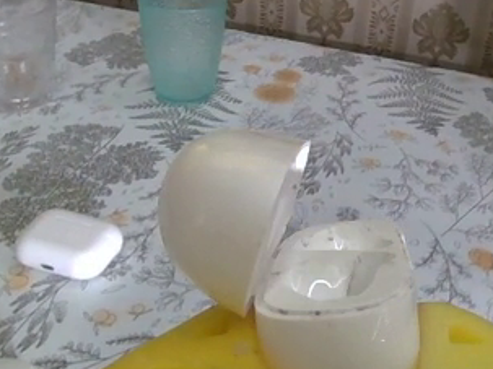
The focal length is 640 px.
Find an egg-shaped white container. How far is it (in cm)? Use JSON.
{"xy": [332, 337], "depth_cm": 6.9}
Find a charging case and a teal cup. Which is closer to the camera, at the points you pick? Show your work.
Charging case: pixel (72, 244), depth ≈ 38.0 cm
Teal cup: pixel (184, 39), depth ≈ 54.5 cm
Comparison: 38.0 < 54.5
Answer: charging case
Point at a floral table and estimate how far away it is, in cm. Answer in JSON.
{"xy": [466, 187], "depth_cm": 51.4}
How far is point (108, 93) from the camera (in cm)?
58.9
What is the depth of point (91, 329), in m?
0.35
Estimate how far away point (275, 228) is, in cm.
7.9
